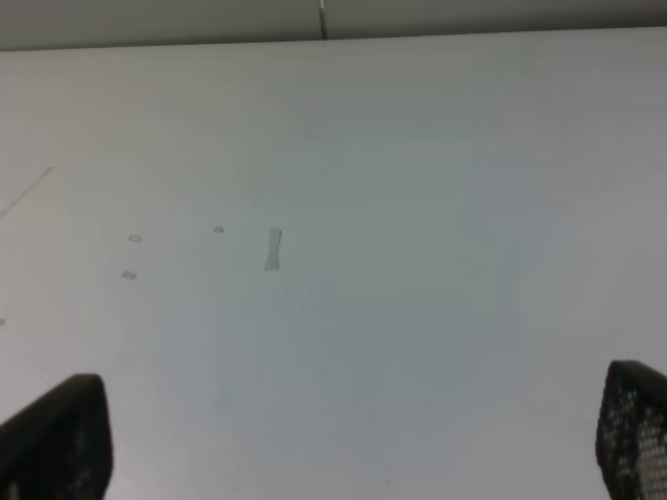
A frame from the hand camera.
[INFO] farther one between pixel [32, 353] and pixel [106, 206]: pixel [106, 206]
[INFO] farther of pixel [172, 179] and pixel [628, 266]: pixel [172, 179]
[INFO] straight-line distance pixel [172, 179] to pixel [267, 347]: 19.1 cm
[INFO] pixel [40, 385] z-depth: 42.3 cm
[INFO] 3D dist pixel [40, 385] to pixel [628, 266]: 40.8 cm
